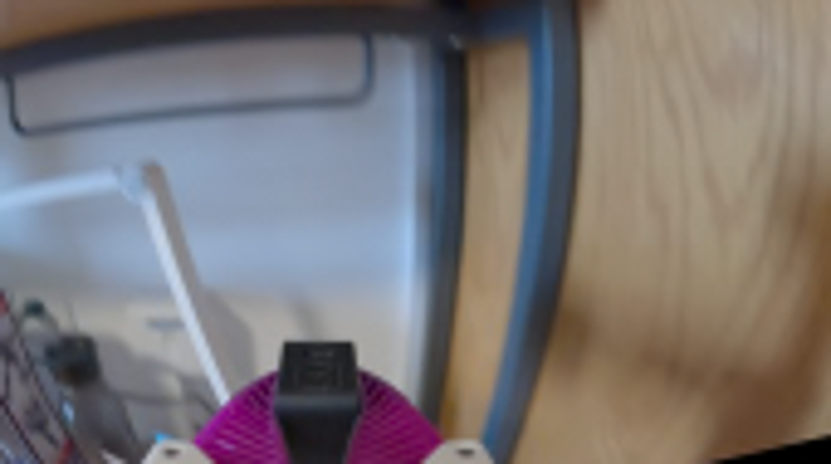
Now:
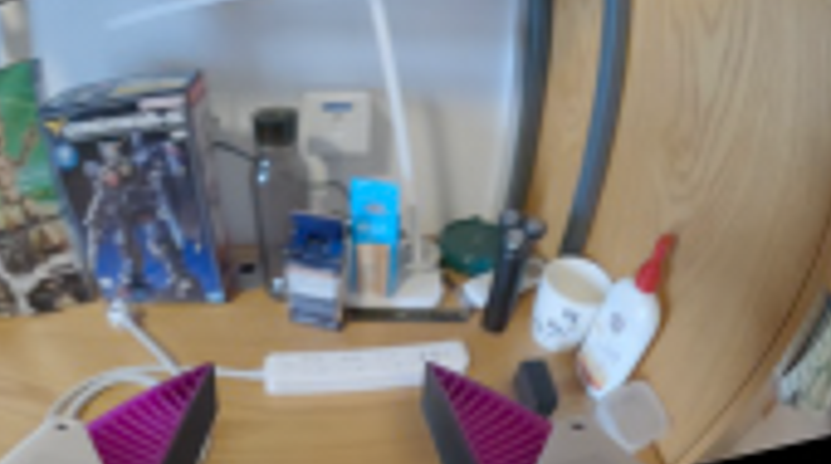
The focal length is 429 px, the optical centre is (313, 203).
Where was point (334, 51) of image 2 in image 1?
hidden
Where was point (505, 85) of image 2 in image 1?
[407, 269]
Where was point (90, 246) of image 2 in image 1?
out of view
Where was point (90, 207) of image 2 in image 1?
out of view
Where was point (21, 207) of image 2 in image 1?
out of view
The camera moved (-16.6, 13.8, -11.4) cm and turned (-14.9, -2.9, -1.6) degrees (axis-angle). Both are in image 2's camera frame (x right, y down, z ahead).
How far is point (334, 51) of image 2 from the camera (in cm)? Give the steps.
Same point in image 1: hidden, so can't triangulate
Depth ≈ 57.6 cm
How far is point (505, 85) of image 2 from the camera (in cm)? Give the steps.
Same point in image 1: (407, 269)
Lens distortion: too large to triangulate
Depth ≈ 60.7 cm
